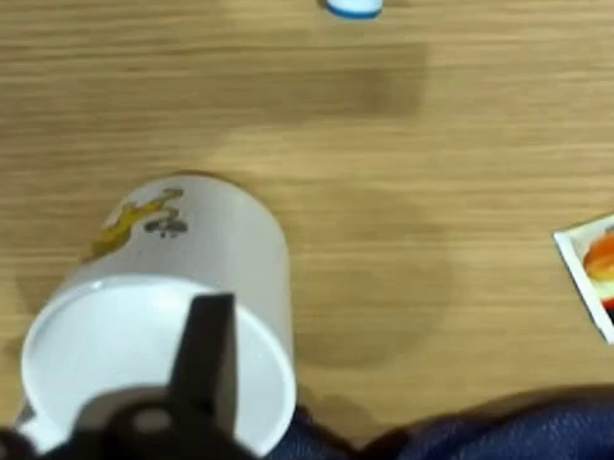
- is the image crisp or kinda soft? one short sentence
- It's fairly soft and a bit blurry overall.
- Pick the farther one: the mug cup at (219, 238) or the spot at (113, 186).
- the spot at (113, 186)
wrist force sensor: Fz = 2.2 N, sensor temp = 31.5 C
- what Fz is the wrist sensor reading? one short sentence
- The wrist sensor reads an Fz of 2.2 N.
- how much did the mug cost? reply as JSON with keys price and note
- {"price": null, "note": "can't tell the price from a photo"}
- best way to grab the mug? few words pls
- Pinch the rim or wall gently
